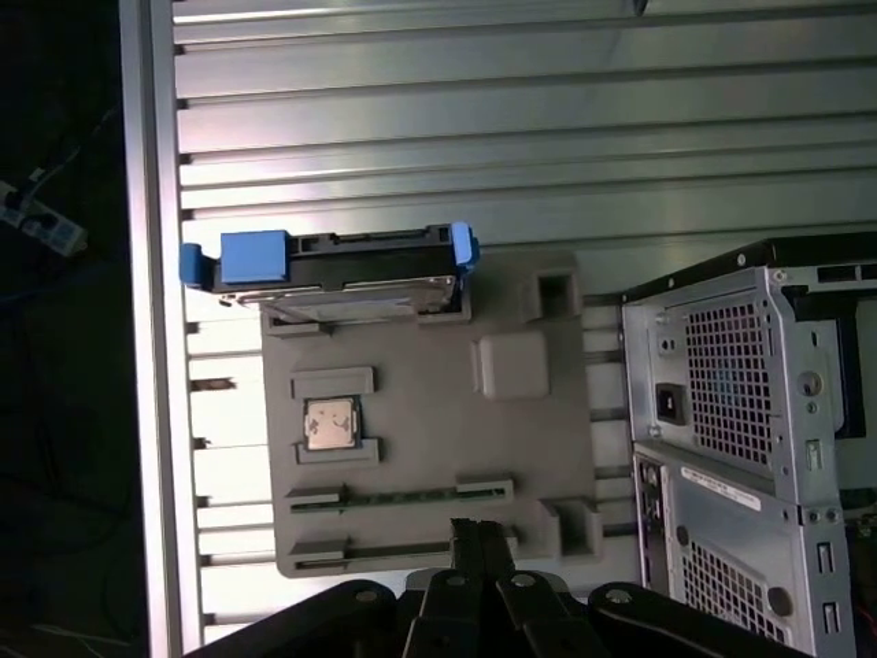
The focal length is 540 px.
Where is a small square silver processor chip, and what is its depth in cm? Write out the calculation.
Position in the image: (330, 424)
Edges: (304, 425), (357, 422)
Span in the image = √((357 − 304)² + (425 − 422)²) = 53 px
Real span ≈ 3.5 cm
Depth = focal length × real span ÷ span in the image = 540 × 3.5 ÷ 53 = 35.7 cm
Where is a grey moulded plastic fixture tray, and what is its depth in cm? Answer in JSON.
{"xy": [521, 454], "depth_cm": 36.7}
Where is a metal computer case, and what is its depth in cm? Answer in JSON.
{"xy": [740, 454], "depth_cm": 26.3}
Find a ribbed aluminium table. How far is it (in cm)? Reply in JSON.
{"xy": [480, 124], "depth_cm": 38.4}
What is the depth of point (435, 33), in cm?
38.6
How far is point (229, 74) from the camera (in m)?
0.383
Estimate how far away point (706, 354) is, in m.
0.291
